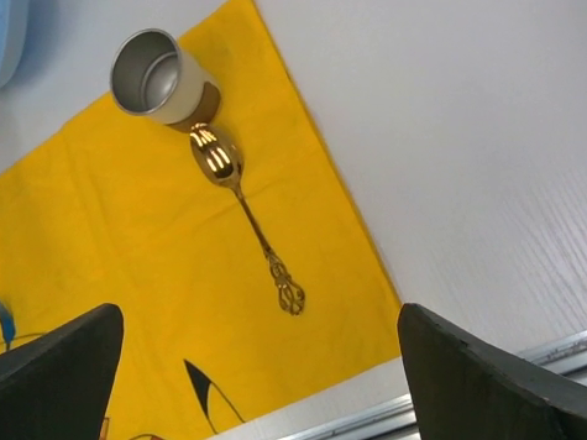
The point at (389, 383) — depth?
approx. 398 millimeters
Looking at this photo, what's the depth of the point at (163, 253)?
approx. 493 millimeters
How far is the point at (101, 278) beyond the point at (366, 422) as seen from the camera?
approx. 120 millimeters
